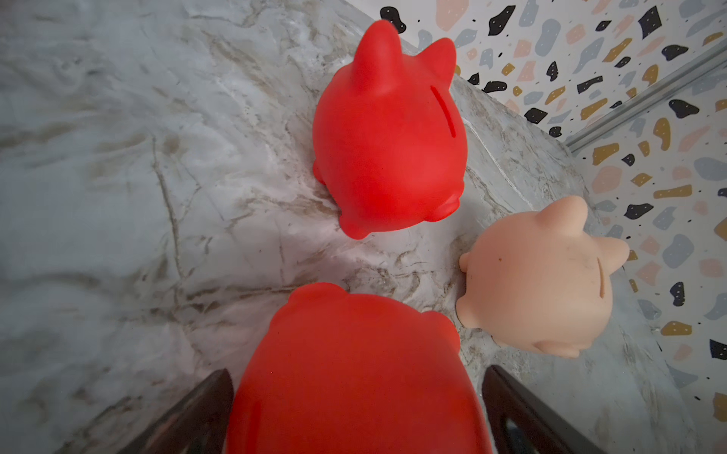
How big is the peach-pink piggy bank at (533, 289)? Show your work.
Real size: about 11.4 cm
Opposite edges: (516, 347), (561, 198)
Size in the image = sqrt((561 - 516)^2 + (347 - 198)^2) = 156 px
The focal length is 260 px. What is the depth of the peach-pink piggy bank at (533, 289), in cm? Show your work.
Depth = focal length * real size / size in the image = 260 * 11.4 / 156 = 19.0 cm
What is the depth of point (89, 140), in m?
0.145
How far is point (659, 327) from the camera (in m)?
0.499
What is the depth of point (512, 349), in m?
0.262
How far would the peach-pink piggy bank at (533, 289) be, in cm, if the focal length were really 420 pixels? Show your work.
Depth = focal length * real size / size in the image = 420 * 11.4 / 156 = 30.7 cm
